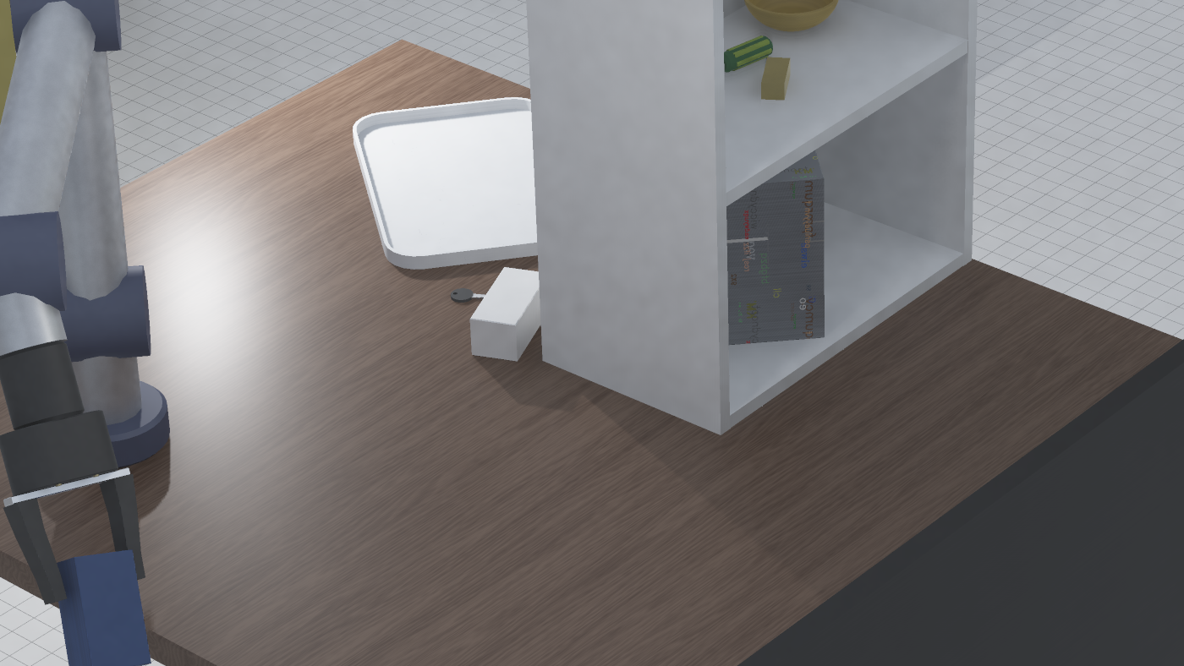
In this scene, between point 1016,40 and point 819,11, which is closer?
point 819,11

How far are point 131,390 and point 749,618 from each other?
608 mm

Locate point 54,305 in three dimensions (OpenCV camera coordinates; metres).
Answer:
(-0.426, -0.022, 3.105)

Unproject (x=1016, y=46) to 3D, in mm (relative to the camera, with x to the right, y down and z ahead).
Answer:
(598, -405, 5516)

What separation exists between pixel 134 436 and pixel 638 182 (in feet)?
1.63

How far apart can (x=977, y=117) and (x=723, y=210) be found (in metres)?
2.03

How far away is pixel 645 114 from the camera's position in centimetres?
336.1

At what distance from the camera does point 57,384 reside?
3.09 meters

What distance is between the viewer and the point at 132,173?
17.323 ft

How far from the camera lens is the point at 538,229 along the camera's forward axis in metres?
3.52

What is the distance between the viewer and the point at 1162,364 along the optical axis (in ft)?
10.24

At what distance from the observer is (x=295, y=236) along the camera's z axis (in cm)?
380.1

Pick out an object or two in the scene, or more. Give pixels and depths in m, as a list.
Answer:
- bowl (791,13): 3.635 m
- box (778,258): 3.534 m

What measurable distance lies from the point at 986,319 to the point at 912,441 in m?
0.22

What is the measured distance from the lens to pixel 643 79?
3344 millimetres

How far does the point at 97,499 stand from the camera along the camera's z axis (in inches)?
134.52

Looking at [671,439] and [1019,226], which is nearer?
[671,439]
